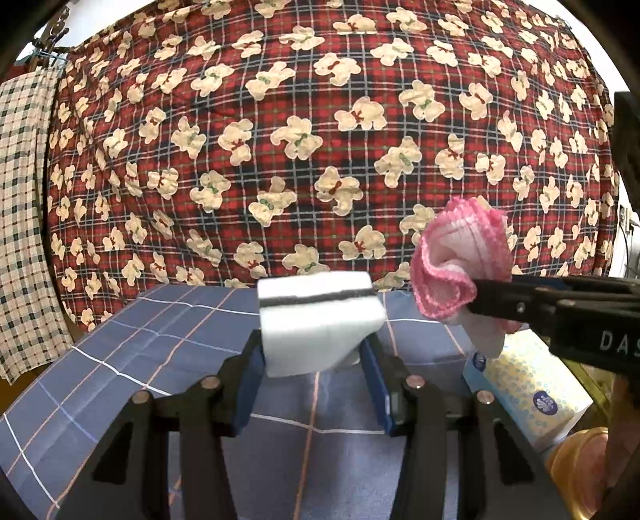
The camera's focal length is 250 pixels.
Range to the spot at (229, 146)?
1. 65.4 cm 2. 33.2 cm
2
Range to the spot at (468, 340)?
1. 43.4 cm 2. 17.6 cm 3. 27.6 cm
3
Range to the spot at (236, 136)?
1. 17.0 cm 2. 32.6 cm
2
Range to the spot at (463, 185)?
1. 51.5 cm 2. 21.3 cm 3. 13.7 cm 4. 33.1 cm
4
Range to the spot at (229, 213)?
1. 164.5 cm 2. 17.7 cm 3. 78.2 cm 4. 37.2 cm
4
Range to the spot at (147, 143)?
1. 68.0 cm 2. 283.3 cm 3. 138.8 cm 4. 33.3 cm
4
